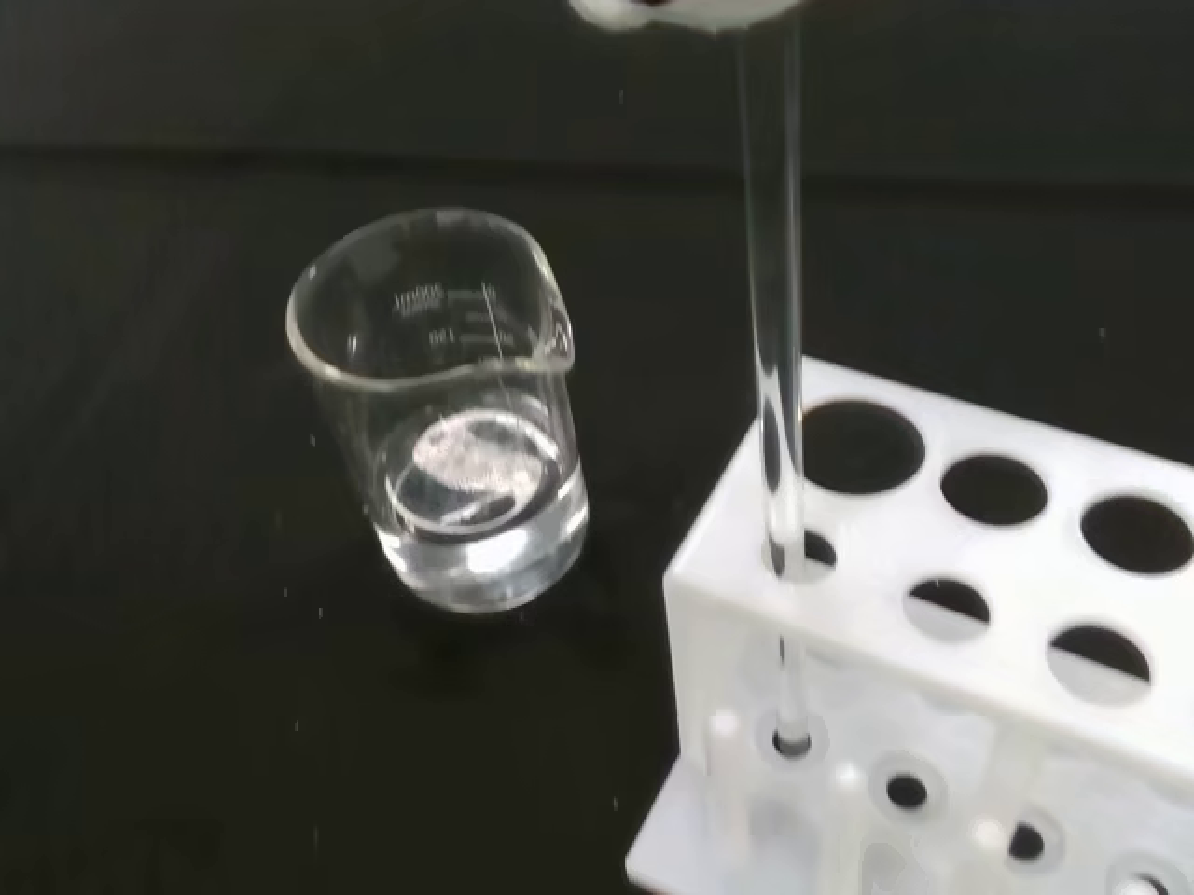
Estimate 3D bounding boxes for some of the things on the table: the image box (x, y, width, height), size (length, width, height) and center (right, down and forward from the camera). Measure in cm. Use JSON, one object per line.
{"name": "clear glass beaker", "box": [287, 209, 301, 404], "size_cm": [6.6, 6.5, 9.9], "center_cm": [-3.9, -0.6, 32.2]}

